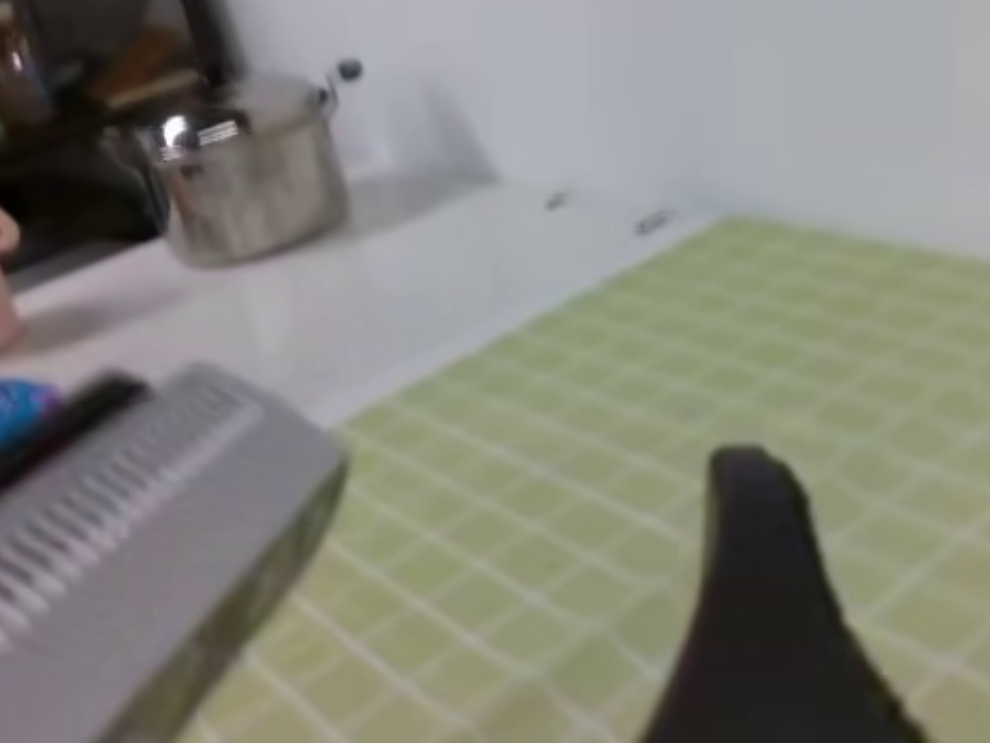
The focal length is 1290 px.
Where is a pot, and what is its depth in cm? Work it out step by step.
Location: (240, 156)
Endpoints: (150, 196), (333, 144)
Size in the image = √((333 - 150)² + (196 - 144)²) = 190 px
True size ≈ 18.8 cm
Depth = focal length × true size / size in the image = 1290 × 18.8 / 190 = 127.6 cm
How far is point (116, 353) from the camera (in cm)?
111.2
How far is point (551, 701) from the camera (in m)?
0.563
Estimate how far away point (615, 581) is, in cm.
63.4
